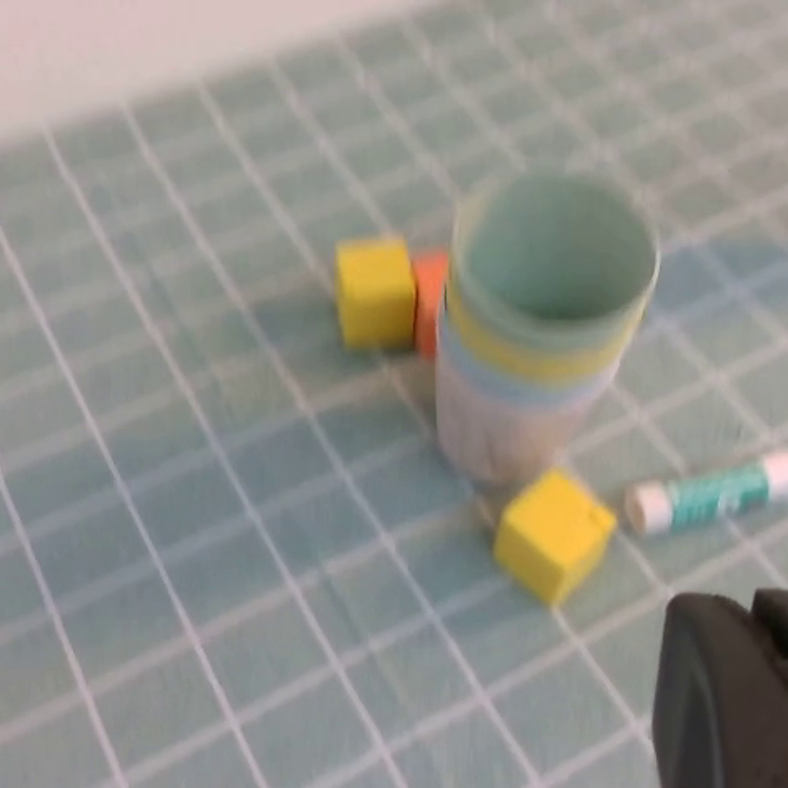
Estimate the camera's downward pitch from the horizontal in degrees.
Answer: around 55°
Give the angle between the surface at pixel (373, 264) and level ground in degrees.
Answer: around 2°
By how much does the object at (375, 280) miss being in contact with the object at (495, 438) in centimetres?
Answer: around 6.6 cm
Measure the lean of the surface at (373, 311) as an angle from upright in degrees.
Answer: around 1°
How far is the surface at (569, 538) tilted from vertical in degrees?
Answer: around 87°
